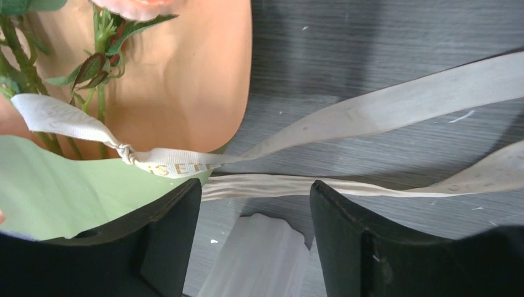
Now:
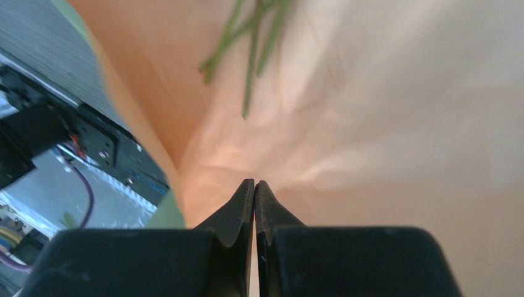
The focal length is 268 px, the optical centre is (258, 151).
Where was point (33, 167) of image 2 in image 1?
out of view
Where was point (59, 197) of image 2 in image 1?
out of view
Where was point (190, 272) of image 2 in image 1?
on the gripper
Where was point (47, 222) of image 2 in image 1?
out of view
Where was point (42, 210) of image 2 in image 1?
out of view
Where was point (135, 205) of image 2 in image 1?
out of view
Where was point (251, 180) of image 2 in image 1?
on the gripper
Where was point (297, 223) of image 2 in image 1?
on the gripper
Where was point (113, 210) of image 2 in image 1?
out of view
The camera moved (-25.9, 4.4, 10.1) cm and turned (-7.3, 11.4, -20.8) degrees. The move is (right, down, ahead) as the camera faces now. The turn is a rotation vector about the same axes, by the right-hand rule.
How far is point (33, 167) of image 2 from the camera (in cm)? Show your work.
In image 1: out of view, so can't triangulate
Depth by eye ≈ 32.6 cm
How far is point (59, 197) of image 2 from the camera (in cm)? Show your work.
In image 1: out of view, so can't triangulate
Depth by eye ≈ 55.1 cm
